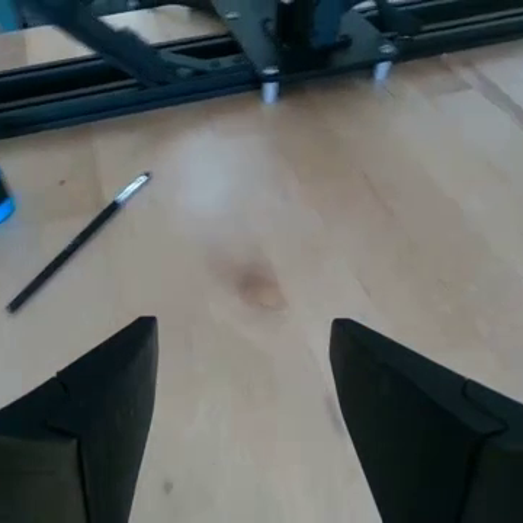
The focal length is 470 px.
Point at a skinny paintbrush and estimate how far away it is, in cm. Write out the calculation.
Pixel: (76, 243)
Edge pixels: (8, 311), (147, 173)
Apparent span = √((147 − 8)² + (311 − 173)²) = 196 px
Physical span ≈ 13.8 cm
Depth = focal length × physical span ÷ apparent span = 470 × 13.8 ÷ 196 = 33.1 cm
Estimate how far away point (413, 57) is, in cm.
43.6
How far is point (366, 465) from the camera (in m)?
0.089
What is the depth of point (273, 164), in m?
0.355
